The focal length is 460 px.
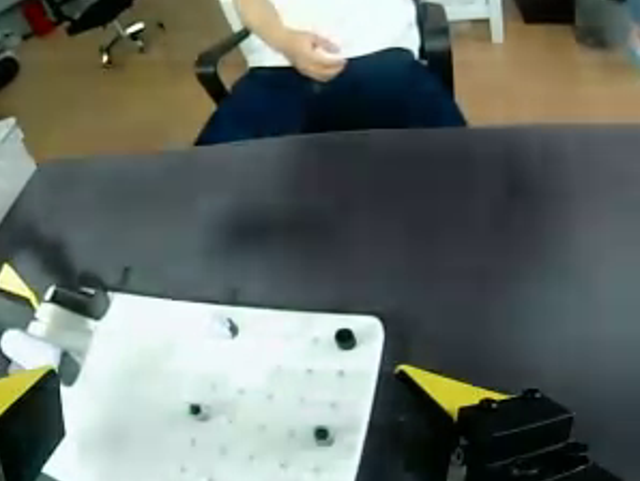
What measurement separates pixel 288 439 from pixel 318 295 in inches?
4.03

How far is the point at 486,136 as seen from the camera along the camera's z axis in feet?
1.185

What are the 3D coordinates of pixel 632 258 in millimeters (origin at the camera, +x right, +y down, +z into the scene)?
(218, 15, 260)

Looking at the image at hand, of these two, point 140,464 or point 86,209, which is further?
point 86,209

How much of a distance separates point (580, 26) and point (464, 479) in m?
2.050

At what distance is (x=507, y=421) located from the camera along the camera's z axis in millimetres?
73

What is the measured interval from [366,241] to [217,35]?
2462 millimetres

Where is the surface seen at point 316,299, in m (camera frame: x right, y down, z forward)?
(-0.002, 0.040, 0.308)

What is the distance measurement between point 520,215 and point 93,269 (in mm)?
363

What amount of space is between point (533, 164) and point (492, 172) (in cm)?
3.6

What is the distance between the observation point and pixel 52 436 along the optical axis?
8.7 cm

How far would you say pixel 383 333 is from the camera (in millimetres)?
279

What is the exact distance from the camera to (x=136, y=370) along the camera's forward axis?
0.295 metres

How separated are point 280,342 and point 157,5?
12.081ft

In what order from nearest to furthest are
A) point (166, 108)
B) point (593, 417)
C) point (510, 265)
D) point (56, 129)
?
point (593, 417) → point (510, 265) → point (166, 108) → point (56, 129)

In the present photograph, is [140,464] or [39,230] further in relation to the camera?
[39,230]

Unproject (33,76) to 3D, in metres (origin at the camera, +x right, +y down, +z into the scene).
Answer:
(-2.325, -1.365, 3.035)

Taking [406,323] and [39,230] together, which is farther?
[39,230]

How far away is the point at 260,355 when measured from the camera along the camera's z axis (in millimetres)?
283

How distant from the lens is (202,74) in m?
0.967

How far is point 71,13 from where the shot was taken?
2.618 meters

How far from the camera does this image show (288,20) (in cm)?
91.0

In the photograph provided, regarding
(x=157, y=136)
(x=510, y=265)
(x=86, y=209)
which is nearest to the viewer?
(x=510, y=265)
